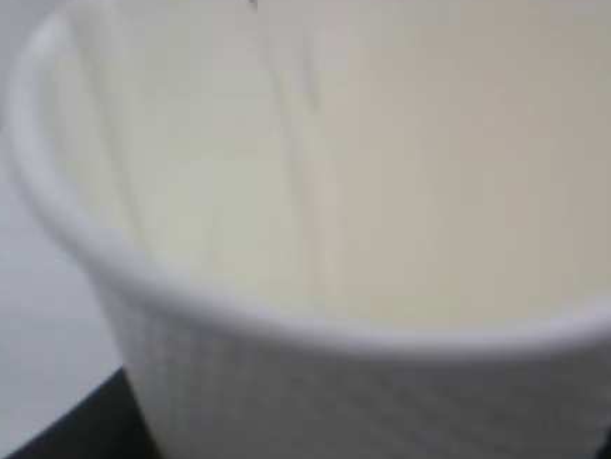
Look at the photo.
### How far is the spot at x=127, y=404 from me, looking through this camera? Report lengths in inches.
3.5

### Need the farther of the spot at x=17, y=345 and the spot at x=57, y=254 from the camera.
spot at x=57, y=254

### Tell me how far into the scene the spot at x=31, y=362 sits, measured from the camera. Report lengths in inches.
14.5

### In the actual world, the spot at x=17, y=317 is how far from the spot at x=37, y=327? Report lengths in inches.
0.6

### Give an estimate of the distance between the spot at x=6, y=397 and the spot at x=31, y=362. Report lengths in inches.
0.9

### camera to the spot at x=37, y=327 distance pls
Report lengths in inches.
15.3

### In this picture, how far from the camera is the spot at x=6, y=397? Report lengths in inches.
13.8

